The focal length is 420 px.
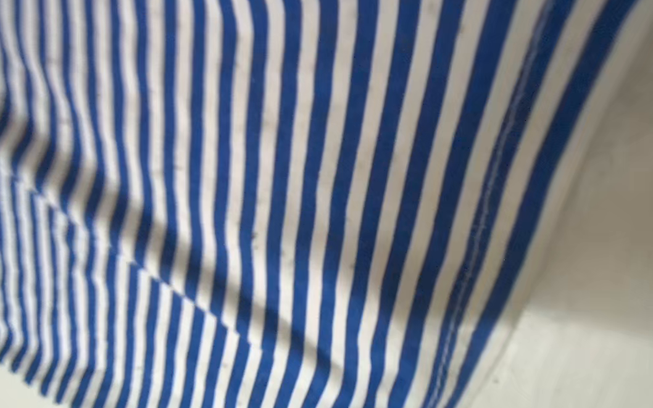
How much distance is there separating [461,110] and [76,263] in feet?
0.448

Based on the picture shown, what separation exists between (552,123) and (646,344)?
0.200 ft

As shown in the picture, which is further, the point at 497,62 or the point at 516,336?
the point at 516,336

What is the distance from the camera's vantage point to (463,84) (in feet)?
0.363

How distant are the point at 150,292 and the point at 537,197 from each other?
0.400 feet

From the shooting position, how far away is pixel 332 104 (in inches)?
4.51

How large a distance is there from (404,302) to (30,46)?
0.450ft

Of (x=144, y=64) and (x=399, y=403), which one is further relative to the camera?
(x=399, y=403)

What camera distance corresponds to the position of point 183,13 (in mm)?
110

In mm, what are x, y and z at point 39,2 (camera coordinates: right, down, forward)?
(-87, -57, 113)

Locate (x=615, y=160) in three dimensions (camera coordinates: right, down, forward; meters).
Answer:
(0.065, -0.009, 0.113)

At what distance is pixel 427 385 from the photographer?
0.442ft

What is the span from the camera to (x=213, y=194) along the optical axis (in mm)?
126

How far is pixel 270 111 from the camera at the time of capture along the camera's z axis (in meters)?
0.116

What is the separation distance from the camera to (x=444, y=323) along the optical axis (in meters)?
0.129

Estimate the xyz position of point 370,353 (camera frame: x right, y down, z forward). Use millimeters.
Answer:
(13, 44, 135)

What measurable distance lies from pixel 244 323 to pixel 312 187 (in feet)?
0.169

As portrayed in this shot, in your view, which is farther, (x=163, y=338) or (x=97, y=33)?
(x=163, y=338)

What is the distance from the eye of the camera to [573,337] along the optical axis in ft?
0.418

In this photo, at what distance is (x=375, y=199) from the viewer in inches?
4.79

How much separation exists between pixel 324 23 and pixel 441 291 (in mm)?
76
